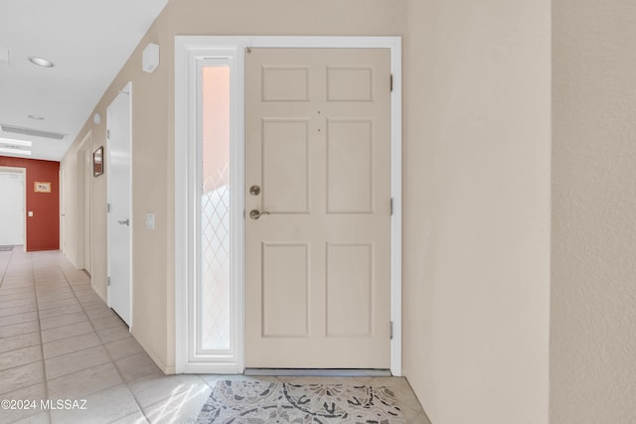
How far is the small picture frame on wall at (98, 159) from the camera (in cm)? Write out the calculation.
Edges: (98, 147), (98, 176)
True span ≈ 32.6 cm
Span in pixels = 176 − 147 = 29 px
Focal length ≈ 250 px
Distance = focal length × true span ÷ span in pixels = 250 × 32.6 ÷ 29 = 281.0 cm
